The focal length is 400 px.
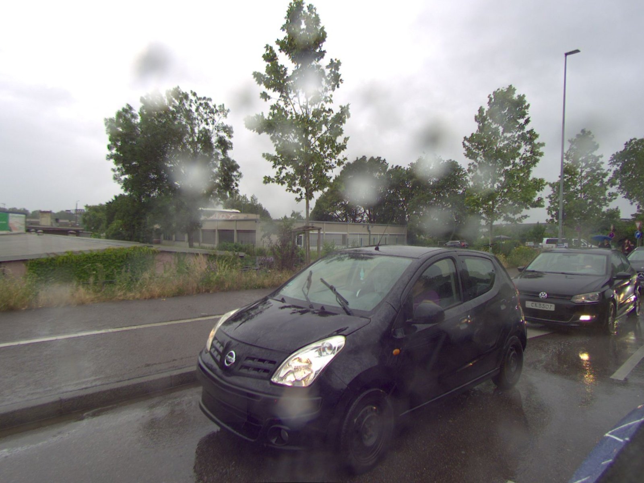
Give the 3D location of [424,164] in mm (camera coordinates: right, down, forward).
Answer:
(16806, -12270, 67109)

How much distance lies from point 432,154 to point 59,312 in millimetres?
65373

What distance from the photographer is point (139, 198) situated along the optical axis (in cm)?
3078

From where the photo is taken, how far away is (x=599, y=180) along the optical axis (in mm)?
27627

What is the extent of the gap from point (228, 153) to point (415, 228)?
34.7 m

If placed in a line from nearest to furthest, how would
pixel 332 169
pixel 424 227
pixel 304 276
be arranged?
pixel 304 276 < pixel 332 169 < pixel 424 227

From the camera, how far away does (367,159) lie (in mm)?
79750

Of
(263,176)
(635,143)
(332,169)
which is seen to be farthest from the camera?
(635,143)

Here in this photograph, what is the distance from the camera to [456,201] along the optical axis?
211 ft

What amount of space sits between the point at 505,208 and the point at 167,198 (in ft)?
77.9

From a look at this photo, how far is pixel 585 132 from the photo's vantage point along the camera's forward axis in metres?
28.6

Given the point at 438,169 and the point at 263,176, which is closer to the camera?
the point at 263,176

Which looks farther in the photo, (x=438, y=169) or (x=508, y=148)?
(x=438, y=169)

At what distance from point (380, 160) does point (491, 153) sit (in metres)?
55.3

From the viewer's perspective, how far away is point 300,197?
13167 millimetres

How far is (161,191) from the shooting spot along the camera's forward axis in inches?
1282

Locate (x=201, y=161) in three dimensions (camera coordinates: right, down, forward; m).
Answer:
(-10.81, -6.90, 34.96)

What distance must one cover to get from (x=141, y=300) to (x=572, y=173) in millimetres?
31315

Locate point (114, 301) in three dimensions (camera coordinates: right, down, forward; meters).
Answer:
(-3.93, 1.09, 7.34)

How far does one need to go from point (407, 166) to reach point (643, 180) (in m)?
32.9

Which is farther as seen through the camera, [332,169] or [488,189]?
[488,189]

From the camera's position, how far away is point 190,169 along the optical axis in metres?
35.7

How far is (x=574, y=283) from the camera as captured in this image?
687cm
